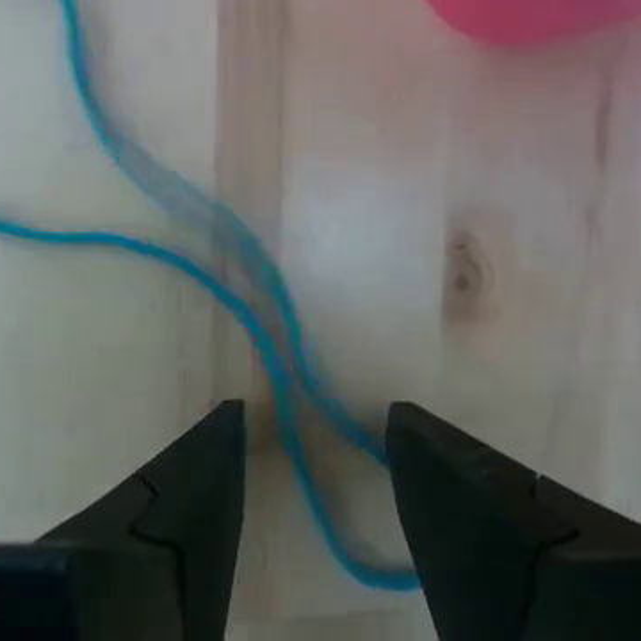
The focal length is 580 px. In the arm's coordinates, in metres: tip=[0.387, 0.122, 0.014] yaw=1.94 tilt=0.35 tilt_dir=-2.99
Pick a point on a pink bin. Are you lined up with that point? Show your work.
Pink bin: at (529, 27)
Going straight down, the gripper lands at: (316, 422)
Gap right in the picture ≈ 0.042 m
Gap up in the picture ≈ 0.077 m
Picture right, in the arm's axes = (cos(yaw), sin(yaw)) = (cos(1.94), sin(1.94)) = (-0.361, 0.933)
Picture up, in the arm's axes = (-sin(yaw), cos(yaw)) = (-0.933, -0.361)
Move = gap right · picture right + gap up · picture up = 0.042 · (-0.361, 0.933) + 0.077 · (-0.933, -0.361) = (-0.087, 0.011) m
New position = tip + move = (0.387, 0.122) + (-0.087, 0.011) = (0.300, 0.133) m
Length of the move = √((-0.087)² + 0.011²) = 0.088 m
Lined up (within 0.02 m)? 0.088 ≥ 0.02, so no
